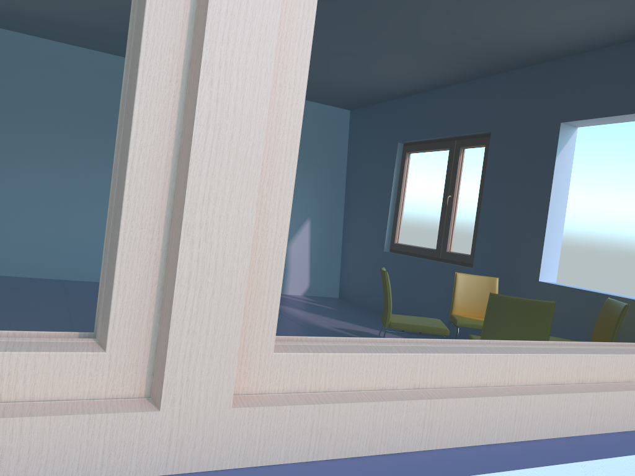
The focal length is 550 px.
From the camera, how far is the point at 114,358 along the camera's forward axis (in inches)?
20.3

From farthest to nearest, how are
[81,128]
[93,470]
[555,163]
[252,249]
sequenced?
[81,128]
[555,163]
[252,249]
[93,470]

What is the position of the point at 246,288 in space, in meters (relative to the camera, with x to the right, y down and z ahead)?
(-0.07, 0.05, 0.54)

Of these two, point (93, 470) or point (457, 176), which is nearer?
point (93, 470)

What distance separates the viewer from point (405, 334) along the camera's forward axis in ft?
17.1

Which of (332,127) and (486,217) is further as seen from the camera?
(332,127)

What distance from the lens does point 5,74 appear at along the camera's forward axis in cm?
557

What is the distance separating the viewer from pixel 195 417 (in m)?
0.53

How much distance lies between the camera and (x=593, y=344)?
89 cm

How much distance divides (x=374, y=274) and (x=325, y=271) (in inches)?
33.3

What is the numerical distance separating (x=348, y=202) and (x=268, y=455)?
22.0ft

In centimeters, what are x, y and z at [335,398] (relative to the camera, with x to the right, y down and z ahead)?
(2, 18, 61)

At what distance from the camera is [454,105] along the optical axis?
550 cm

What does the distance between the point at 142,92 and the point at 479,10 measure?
3.67m

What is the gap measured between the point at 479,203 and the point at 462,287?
111 centimetres

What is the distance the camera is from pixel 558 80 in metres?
4.40

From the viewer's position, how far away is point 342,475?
57 cm

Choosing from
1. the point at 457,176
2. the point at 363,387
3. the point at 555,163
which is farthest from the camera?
the point at 457,176

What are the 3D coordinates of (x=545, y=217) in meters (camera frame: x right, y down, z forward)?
(1.82, -0.16, 4.38)

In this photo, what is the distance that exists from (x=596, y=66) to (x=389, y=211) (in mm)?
2755

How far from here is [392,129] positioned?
254 inches

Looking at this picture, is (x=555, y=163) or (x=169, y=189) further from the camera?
(x=555, y=163)

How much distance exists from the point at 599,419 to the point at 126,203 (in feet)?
2.36
